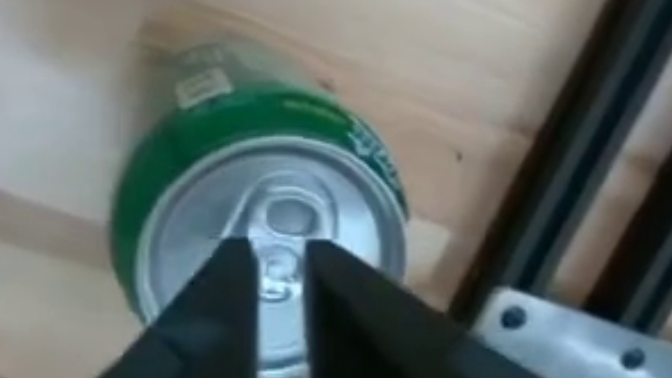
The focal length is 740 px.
### Roughly how far is the point at column 547, row 162 from the point at column 99, row 308 in the actual scene in mm?
The distance is about 177 mm.

### Can you tell me whether the point at column 463, row 274 or the point at column 178, row 374 is closer to the camera?
The point at column 178, row 374 is the nearer one.

### In the actual world, the point at column 463, row 274 is how far from the point at column 178, row 374 in mm?
About 250 mm, straight-line.

### please estimate depth for the point at column 547, row 162
Measure in mm.
289 mm from the camera.

### Length of the straight line joining the point at column 276, row 39 and the point at column 577, row 370 in mm?
174 mm

### depth of the point at column 577, row 370
Measure in mm.
It's about 308 mm away.

### Compute the depth of the point at column 99, row 308 in camera coordinates. Measure in mm.
That's 274 mm.

### How far from the camera would you say the point at column 276, row 39 is in mm?
Depth: 258 mm.

